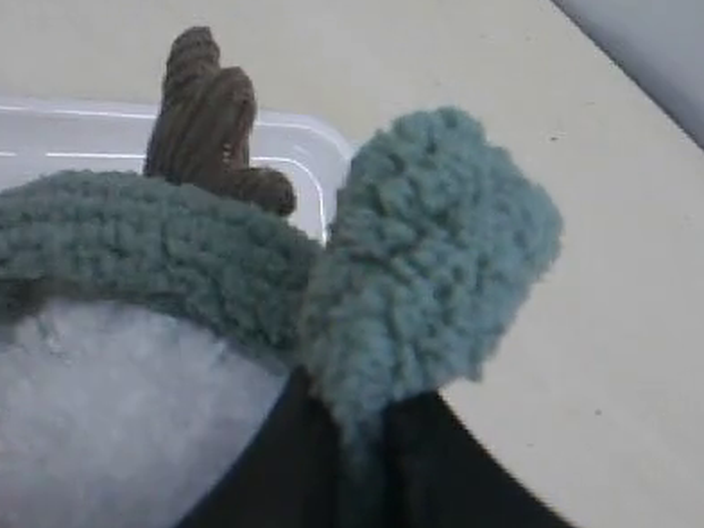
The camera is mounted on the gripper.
the surface at (239, 267) depth (from camera) = 5.2 inches
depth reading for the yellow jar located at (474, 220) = can't see any yellow jar
depth of the surface at (208, 289) = 5.2 inches
